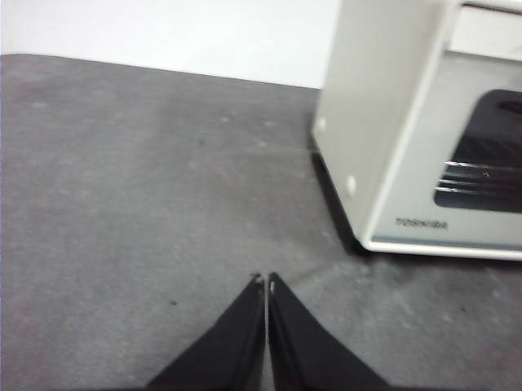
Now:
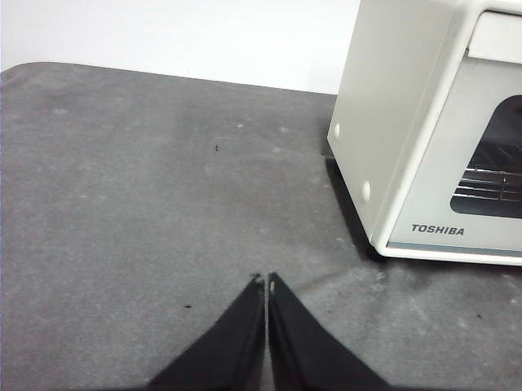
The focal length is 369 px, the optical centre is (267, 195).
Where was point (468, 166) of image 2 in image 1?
[450, 160]
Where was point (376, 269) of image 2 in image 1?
[361, 263]
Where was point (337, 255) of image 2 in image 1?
[323, 249]
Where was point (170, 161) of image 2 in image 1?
[154, 156]
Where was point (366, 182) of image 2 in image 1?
[352, 177]
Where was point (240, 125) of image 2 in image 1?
[225, 119]
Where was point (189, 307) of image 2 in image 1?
[175, 303]
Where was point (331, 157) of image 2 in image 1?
[317, 151]
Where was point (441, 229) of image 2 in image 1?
[425, 223]
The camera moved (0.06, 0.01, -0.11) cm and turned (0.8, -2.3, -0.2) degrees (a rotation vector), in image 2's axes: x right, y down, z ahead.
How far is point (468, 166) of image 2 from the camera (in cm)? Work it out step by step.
Match in image 1: (450, 160)
Lens distortion: small
With the camera's turn undone = (450, 160) rotated by (-0.8, 2.3, 0.2) degrees = (469, 165)
Parallax in x = 469 - 468 = 1 px, too small to triangulate
Depth by eye ≈ 24.6 cm
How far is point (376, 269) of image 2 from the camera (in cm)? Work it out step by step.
Match in image 1: (361, 263)
Lens distortion: small
With the camera's turn undone = (361, 263) rotated by (-0.8, 2.3, 0.2) degrees = (377, 269)
Parallax in x = 377 - 376 = 1 px, too small to triangulate
Depth by eye ≈ 30.9 cm
